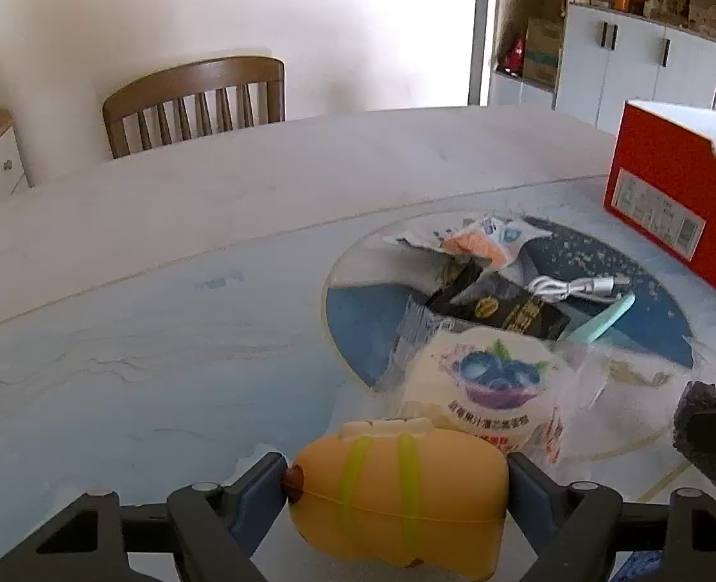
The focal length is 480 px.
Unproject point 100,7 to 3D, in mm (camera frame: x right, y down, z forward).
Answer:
(-621, -693, 878)

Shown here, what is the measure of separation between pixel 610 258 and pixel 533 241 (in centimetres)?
6.5

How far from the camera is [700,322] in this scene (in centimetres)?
27.8

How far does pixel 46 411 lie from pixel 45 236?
24.4 centimetres

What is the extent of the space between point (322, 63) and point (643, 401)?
122.7 cm

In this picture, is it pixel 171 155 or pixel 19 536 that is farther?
pixel 171 155

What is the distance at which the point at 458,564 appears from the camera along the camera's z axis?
11.8 centimetres

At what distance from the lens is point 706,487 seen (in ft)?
0.570

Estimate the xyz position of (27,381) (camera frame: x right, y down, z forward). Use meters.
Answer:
(-0.207, 0.049, 0.243)

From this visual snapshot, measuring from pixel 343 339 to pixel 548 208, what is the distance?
9.87 inches

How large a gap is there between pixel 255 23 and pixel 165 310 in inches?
41.61

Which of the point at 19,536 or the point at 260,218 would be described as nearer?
the point at 19,536

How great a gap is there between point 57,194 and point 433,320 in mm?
483

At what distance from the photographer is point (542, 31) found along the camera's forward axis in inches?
96.24

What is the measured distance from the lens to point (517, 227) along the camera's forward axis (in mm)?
343

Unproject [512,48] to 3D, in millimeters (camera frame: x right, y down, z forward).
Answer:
(970, -1626, 2763)

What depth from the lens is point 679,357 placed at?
250 mm

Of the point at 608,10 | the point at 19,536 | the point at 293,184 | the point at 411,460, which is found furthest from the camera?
the point at 608,10

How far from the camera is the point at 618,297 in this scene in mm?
287

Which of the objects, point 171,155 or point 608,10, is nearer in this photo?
point 171,155

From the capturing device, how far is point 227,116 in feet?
3.780

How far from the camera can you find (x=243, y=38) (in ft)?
3.560

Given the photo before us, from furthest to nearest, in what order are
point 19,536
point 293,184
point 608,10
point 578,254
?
point 608,10 → point 293,184 → point 578,254 → point 19,536
